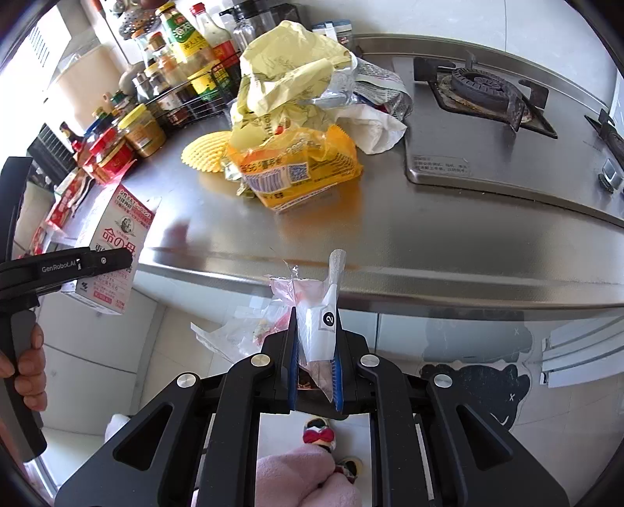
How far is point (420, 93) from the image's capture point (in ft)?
0.809

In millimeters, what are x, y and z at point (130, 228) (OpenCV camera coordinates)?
(-168, -26, 175)

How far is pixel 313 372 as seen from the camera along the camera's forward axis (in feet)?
0.293

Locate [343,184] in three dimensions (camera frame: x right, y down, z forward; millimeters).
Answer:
(27, -62, 201)

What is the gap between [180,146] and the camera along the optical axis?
0.354 m

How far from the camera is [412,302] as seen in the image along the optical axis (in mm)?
142

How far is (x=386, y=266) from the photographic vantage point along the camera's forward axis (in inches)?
6.13

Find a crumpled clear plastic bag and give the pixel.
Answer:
(312, 323)

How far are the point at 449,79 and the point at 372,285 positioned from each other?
36.4 cm

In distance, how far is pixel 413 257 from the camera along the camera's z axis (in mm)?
153

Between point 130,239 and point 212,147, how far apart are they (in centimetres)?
13.2

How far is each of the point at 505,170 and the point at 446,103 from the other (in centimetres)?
13.0

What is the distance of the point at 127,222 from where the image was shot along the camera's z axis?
0.565 feet

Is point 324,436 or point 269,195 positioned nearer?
point 269,195

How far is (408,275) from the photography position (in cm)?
14.8

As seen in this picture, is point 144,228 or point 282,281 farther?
point 144,228

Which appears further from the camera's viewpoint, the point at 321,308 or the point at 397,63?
the point at 397,63

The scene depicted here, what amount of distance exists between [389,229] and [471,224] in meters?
0.066
